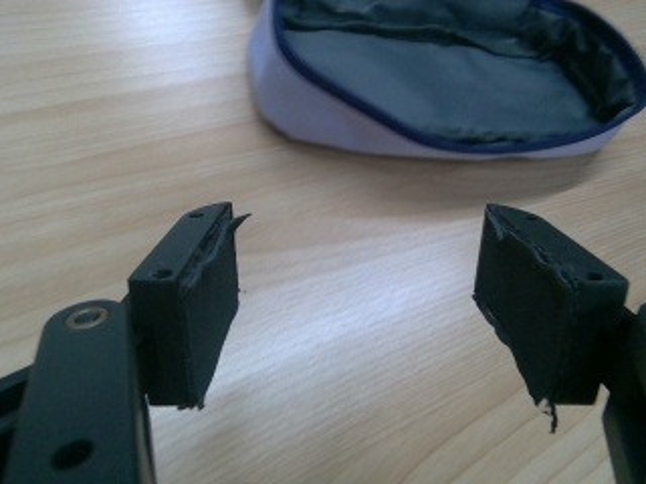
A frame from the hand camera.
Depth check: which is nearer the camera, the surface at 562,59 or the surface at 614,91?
The surface at 614,91.
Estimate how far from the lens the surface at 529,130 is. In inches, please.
That's 9.7 in.
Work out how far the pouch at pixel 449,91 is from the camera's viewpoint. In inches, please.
Depth: 10.1 in.
